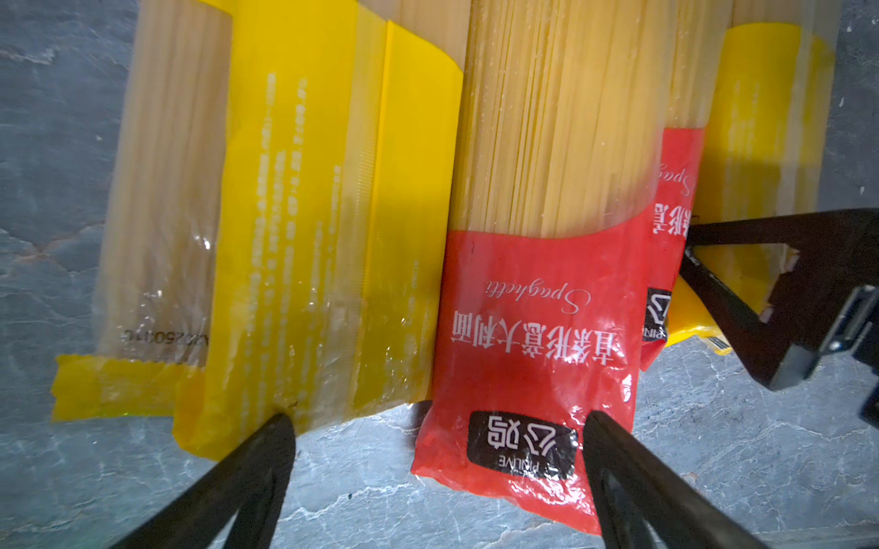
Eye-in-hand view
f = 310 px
[INFO] jaws-to-yellow bag at pixel 310,213 translation (millimeters; positive means left and down and forward): (37, -61, 22)
